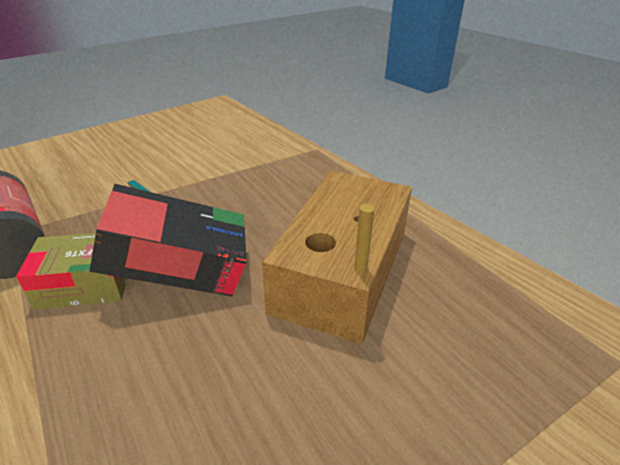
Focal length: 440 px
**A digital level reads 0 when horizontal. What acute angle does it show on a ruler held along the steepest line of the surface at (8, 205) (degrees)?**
26°

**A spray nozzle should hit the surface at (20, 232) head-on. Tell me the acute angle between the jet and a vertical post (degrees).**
90°

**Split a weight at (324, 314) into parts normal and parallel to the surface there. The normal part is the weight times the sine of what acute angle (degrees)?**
0°

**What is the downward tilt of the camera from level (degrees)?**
37°

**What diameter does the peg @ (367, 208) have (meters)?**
0.01 m

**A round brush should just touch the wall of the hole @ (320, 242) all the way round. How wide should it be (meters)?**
0.03 m

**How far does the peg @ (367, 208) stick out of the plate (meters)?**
0.06 m

